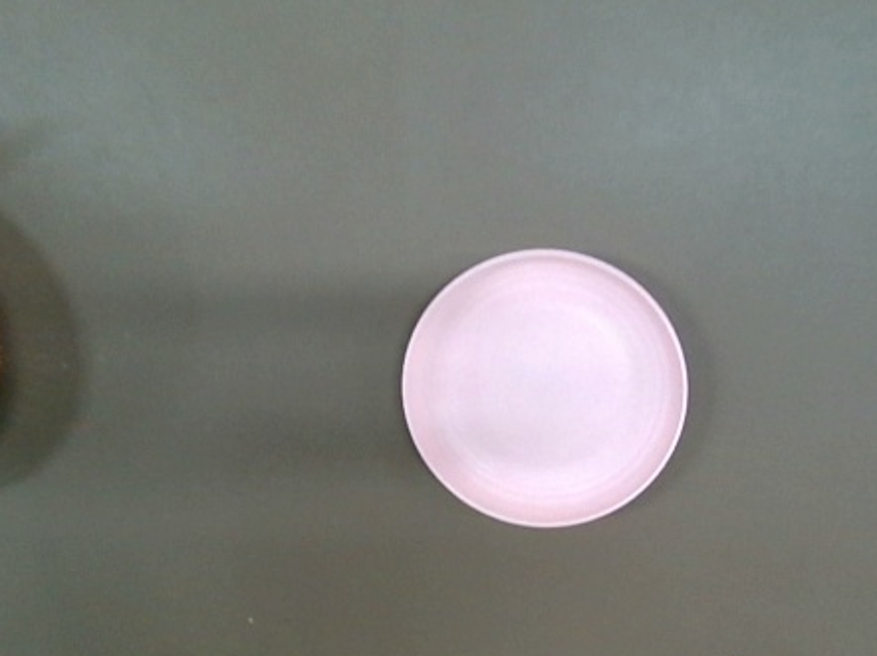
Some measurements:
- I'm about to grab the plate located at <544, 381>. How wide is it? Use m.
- 0.197 m
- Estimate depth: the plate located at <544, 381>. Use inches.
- 21.5 in
